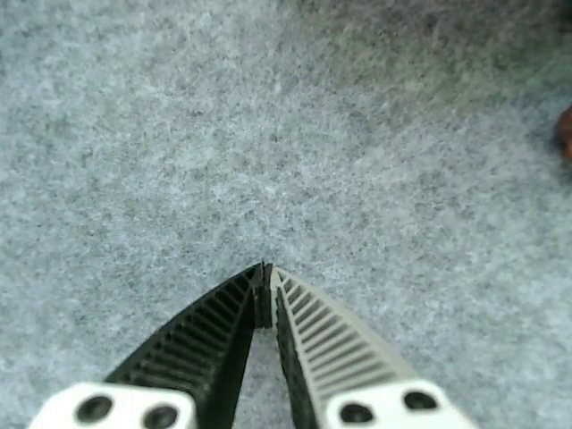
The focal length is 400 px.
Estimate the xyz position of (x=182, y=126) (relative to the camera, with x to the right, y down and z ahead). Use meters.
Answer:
(-0.030, -0.025, 0.115)

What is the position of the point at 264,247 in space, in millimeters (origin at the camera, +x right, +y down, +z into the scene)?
(-7, 10, 119)

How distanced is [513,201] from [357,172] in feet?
0.140

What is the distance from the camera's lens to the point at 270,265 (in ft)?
0.388

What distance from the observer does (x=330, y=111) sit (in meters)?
0.111

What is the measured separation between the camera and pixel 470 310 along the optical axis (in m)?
0.116

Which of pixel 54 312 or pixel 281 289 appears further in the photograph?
pixel 54 312

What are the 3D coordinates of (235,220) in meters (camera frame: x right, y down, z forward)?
(-0.015, 0.002, 0.118)

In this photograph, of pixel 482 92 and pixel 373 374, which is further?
pixel 482 92

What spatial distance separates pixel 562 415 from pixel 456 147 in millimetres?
86

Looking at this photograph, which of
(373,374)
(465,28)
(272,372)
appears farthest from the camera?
(272,372)

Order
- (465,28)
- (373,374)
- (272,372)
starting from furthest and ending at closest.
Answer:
1. (272,372)
2. (465,28)
3. (373,374)

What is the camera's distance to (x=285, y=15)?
0.108 meters

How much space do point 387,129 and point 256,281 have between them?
5.5 cm

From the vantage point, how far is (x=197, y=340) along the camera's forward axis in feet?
0.286

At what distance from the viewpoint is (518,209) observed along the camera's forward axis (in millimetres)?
110

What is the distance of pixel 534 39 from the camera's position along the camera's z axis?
103mm

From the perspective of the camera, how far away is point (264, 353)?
0.124 metres

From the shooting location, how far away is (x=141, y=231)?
0.122 meters

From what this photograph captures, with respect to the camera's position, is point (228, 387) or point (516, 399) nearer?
point (228, 387)

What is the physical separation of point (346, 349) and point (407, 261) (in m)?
0.043

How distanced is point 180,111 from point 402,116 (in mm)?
62

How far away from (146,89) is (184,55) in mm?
15
